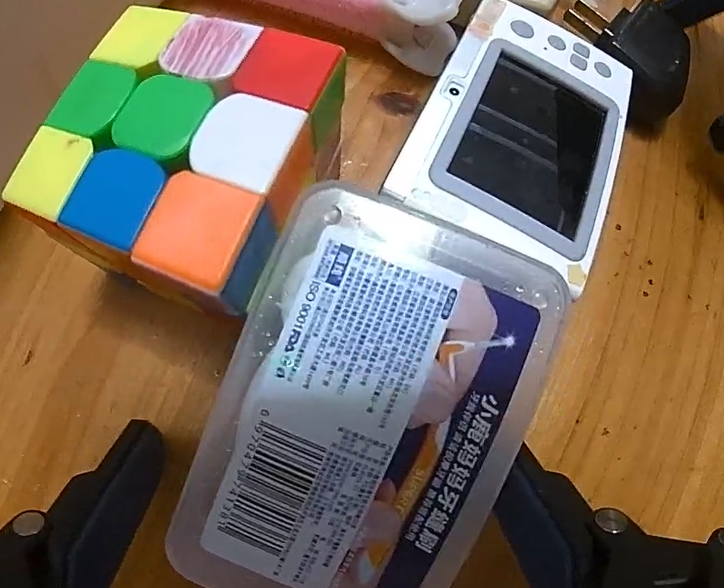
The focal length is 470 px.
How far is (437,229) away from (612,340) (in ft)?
0.288

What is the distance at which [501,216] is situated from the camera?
0.108 meters

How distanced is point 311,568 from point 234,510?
0.68 inches

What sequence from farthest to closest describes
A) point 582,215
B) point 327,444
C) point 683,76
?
point 683,76
point 582,215
point 327,444

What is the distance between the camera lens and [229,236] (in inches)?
2.78

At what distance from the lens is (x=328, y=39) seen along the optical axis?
0.147 metres

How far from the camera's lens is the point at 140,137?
0.073 m

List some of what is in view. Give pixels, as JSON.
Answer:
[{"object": "colourful puzzle cube", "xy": [178, 158]}, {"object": "dark screen", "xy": [526, 143]}, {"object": "clear plastic box", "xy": [368, 401]}]

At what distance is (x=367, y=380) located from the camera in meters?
0.075

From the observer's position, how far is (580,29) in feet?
0.476

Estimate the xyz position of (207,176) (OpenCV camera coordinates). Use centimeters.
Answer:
(-2.5, -1.9, 7.2)

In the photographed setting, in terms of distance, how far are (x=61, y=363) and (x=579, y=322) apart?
157mm

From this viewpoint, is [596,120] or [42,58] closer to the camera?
[42,58]

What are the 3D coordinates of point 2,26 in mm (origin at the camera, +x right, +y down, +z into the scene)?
(-74, -58, 65)

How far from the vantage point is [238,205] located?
0.072m

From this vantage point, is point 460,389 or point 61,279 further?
point 61,279

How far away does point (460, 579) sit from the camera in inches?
4.44

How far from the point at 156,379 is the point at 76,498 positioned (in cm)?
5.5
